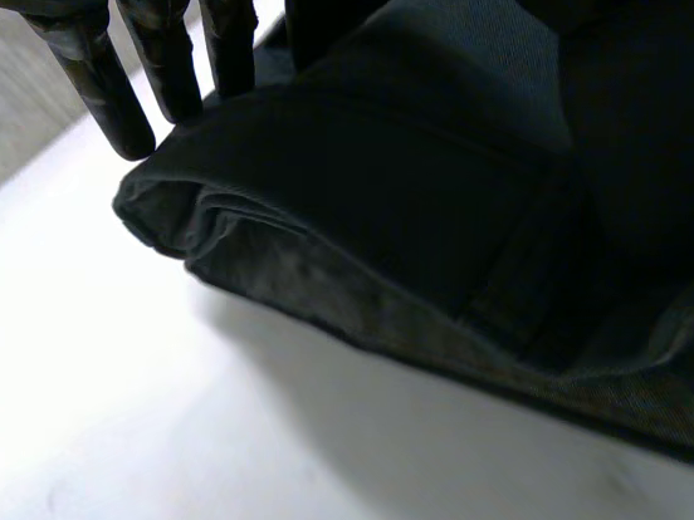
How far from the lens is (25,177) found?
1.745 ft

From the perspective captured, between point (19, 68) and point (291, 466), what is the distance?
58.5 cm

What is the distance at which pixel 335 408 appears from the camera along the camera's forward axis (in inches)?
7.91

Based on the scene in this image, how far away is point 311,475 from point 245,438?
0.034 meters

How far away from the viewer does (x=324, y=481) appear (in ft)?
0.601

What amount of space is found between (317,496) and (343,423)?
29mm

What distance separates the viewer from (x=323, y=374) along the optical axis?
0.213 m

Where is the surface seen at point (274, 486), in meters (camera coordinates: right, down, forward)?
(-0.028, 0.088, 0.187)

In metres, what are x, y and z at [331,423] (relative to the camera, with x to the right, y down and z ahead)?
(-0.006, 0.066, 0.197)

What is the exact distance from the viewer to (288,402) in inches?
8.21

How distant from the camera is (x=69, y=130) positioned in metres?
0.591

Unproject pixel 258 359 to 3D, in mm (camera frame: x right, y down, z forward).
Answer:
(-41, 47, 227)

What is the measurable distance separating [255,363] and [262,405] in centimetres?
2.2

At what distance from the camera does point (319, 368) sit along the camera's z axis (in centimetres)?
21.5

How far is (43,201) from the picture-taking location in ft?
1.427

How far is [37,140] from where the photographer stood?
0.579m
